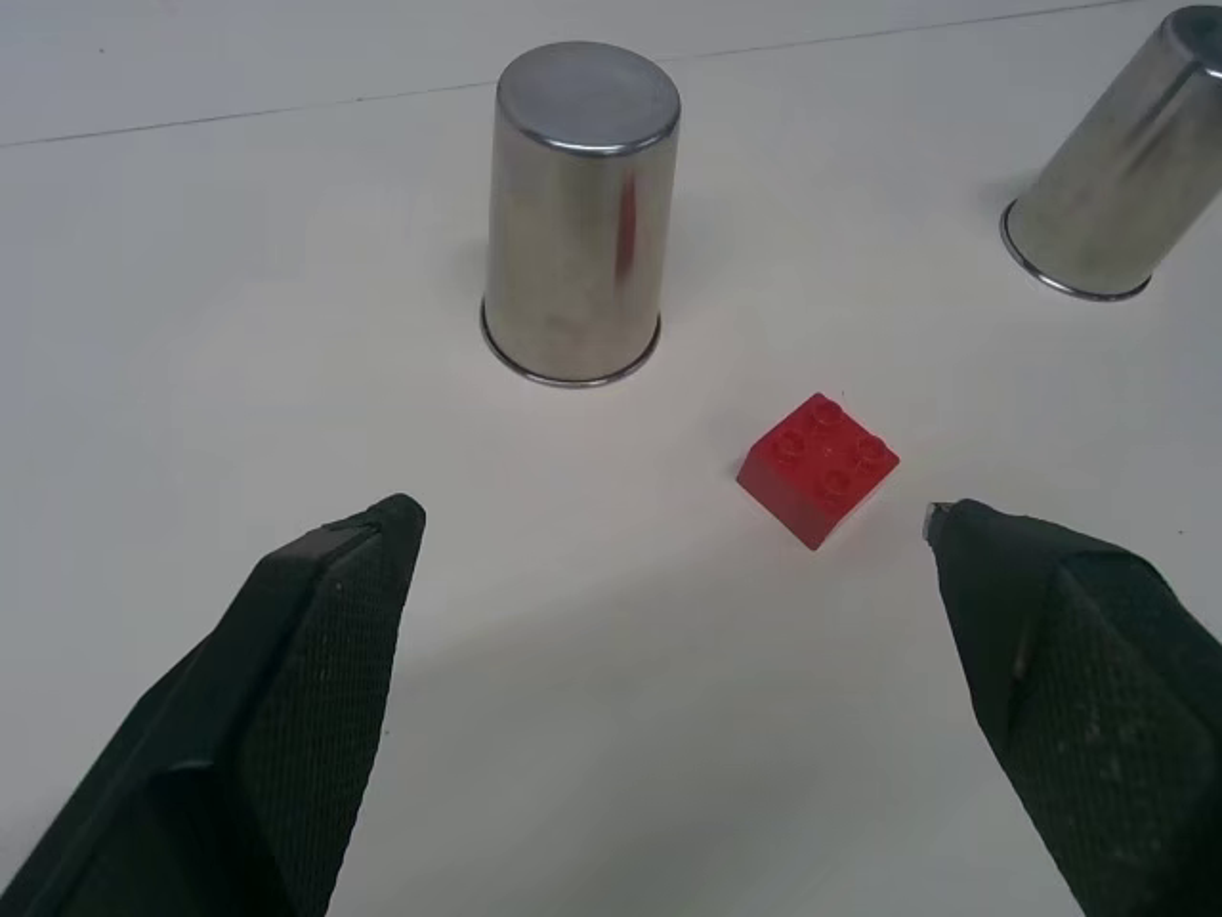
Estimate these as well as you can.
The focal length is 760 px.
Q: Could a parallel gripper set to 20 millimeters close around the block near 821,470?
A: no
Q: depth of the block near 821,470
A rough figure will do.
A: Maybe 8 inches.
